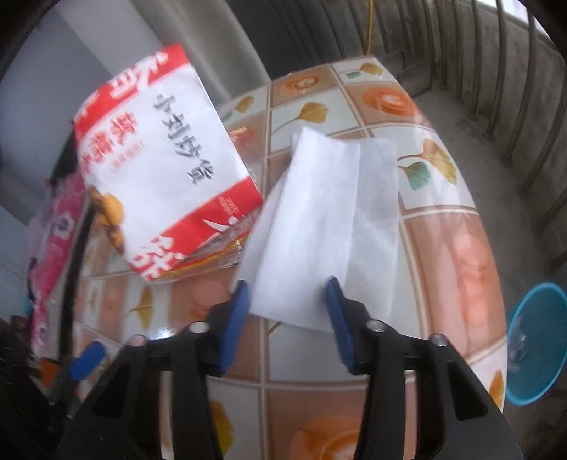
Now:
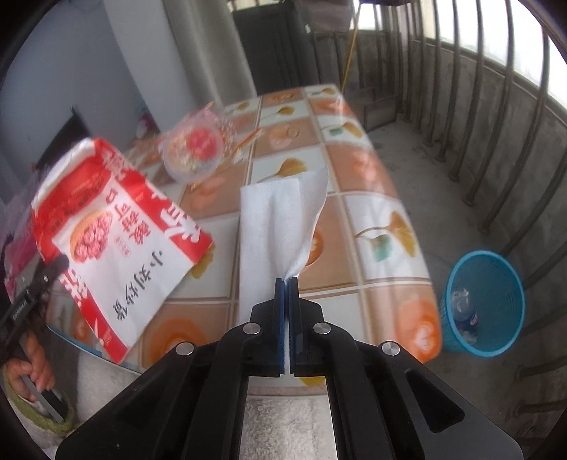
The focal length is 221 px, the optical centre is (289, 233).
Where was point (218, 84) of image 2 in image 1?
[219, 69]
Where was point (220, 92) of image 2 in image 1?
[224, 77]
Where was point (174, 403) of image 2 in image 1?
on the gripper
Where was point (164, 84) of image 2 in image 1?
hidden
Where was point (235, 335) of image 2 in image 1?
on the gripper
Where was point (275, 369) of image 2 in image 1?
on the gripper
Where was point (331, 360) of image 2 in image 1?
on the gripper
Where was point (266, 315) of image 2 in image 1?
on the gripper
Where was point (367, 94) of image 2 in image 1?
[396, 59]
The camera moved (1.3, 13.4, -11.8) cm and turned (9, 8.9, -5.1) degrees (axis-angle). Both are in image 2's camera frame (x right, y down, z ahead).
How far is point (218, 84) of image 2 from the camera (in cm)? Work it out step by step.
Same point in image 1: (219, 69)
Lens distortion: too large to triangulate
Estimated depth ≈ 75.4 cm
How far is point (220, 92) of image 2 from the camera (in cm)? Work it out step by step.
Same point in image 1: (224, 77)
Lens distortion: too large to triangulate
Estimated depth ≈ 78.0 cm
